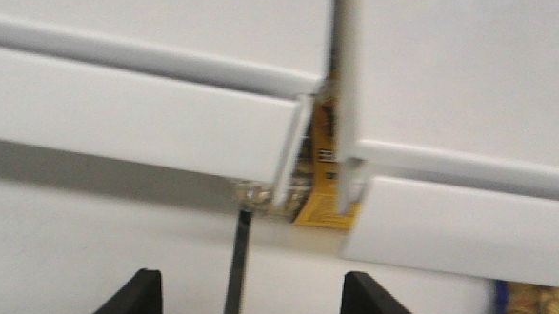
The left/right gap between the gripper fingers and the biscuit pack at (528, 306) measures 9.5 inches right.
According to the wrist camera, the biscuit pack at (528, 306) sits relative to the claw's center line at 6.9 inches down.
